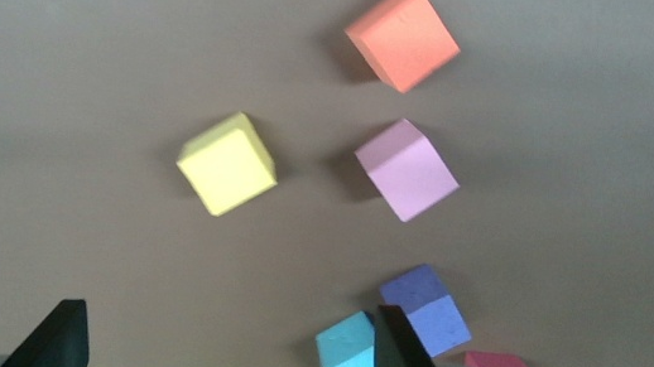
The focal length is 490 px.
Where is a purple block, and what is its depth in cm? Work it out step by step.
Pixel: (400, 160)
Opposite edges: (381, 132), (431, 205)
Size in pixels = √((431 - 381)² + (205 - 132)²) = 88 px
Real size ≈ 8.3 cm
Distance from the camera = focal length × real size / size in pixels = 490 × 8.3 / 88 = 46.2 cm
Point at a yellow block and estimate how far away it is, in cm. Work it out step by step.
Pixel: (226, 163)
Opposite edges: (207, 131), (246, 199)
Size in pixels = √((246 - 207)² + (199 - 131)²) = 78 px
Real size ≈ 7.3 cm
Distance from the camera = focal length × real size / size in pixels = 490 × 7.3 / 78 = 45.9 cm
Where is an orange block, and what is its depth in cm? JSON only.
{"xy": [403, 38], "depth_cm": 39.6}
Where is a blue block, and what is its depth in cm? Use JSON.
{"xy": [347, 343], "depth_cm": 51.5}
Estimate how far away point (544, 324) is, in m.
0.560
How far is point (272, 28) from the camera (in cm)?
45.3
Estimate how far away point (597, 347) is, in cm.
57.2
